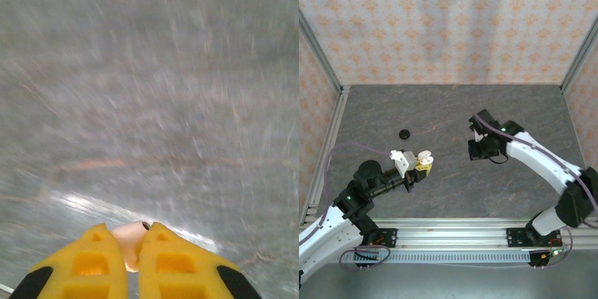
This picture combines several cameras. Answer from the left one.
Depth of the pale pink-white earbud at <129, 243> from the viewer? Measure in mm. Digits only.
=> 78
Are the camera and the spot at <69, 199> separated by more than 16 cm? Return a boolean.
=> true
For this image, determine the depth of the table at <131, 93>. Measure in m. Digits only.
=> 0.237
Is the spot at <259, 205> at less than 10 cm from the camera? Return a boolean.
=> false
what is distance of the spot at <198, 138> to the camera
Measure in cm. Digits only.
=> 23.2
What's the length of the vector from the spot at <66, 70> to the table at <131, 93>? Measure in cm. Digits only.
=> 7.3
